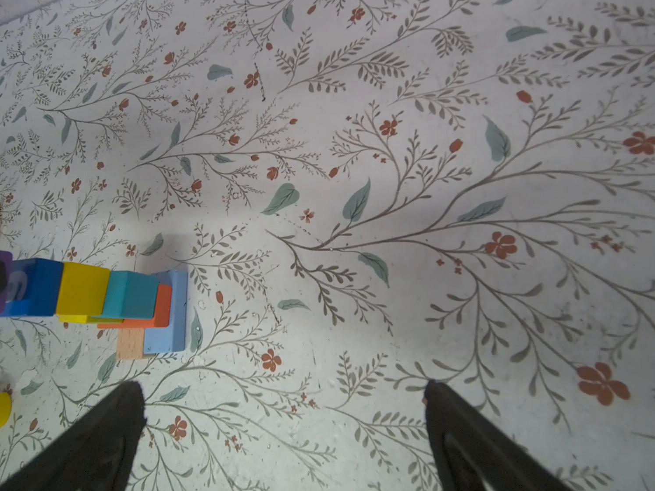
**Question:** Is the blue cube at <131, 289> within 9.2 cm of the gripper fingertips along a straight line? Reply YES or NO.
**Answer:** NO

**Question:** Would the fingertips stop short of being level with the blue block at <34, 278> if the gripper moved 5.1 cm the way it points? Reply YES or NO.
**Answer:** YES

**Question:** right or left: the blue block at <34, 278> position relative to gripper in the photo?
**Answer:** left

